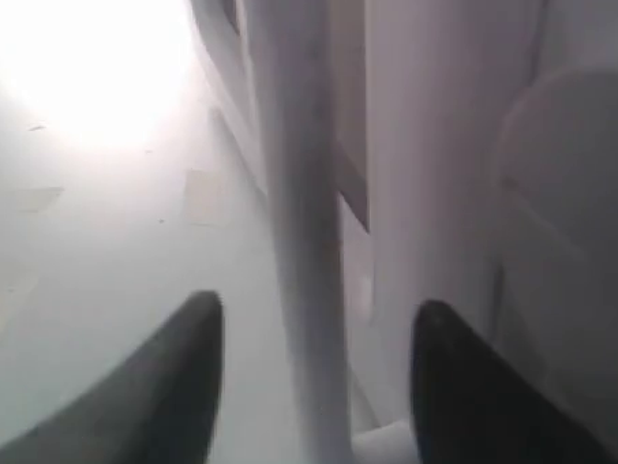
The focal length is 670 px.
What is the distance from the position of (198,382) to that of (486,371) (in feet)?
0.132

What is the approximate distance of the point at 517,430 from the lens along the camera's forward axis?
8.0 cm

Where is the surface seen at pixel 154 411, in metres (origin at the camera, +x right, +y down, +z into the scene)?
(-0.018, 0.020, 0.080)

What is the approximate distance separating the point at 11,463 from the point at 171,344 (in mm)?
31

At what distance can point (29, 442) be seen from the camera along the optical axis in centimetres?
7.4

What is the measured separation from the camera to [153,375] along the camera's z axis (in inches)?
3.49

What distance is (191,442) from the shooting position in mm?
99

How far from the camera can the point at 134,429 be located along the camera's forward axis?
7.7cm

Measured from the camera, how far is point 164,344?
0.322 feet

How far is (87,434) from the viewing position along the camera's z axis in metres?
0.075

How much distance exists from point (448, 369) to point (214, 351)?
3.7 centimetres

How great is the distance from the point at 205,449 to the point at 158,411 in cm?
3.5

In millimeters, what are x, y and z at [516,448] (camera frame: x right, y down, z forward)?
(22, 23, 76)

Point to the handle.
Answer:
(302, 210)

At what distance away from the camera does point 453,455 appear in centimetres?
9.5
